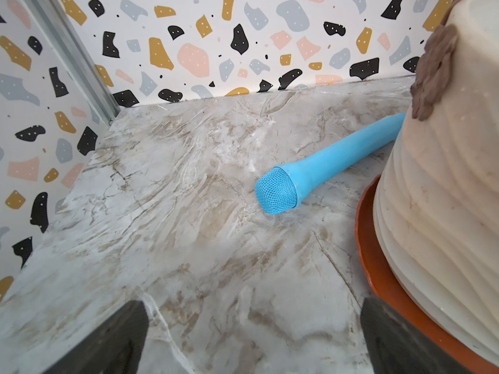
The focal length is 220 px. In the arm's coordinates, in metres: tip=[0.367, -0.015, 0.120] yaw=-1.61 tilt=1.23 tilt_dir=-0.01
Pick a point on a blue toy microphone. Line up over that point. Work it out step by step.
Blue toy microphone: pixel (288, 184)
Where the gripper would land: (267, 355)
Gap right in the picture: about 0.030 m
Gap up in the picture: about 0.128 m
Picture right, in the arm's axes = (cos(yaw), sin(yaw)) = (cos(-1.61), sin(-1.61)) = (-0.039, -0.999)
Picture up, in the arm's axes = (-sin(yaw), cos(yaw)) = (0.999, -0.039)
Move = gap right * picture right + gap up * picture up = 0.030 * (-0.039, -0.999) + 0.128 * (0.999, -0.039) = (0.127, -0.035) m
Goal = tip + move = (0.367, -0.015) + (0.127, -0.035) = (0.494, -0.050) m
Length of the move = sqrt(0.127^2 + (-0.035)^2) = 0.132 m
Lined up before the move (within 0.02 m)? 0.132 >= 0.02, so no
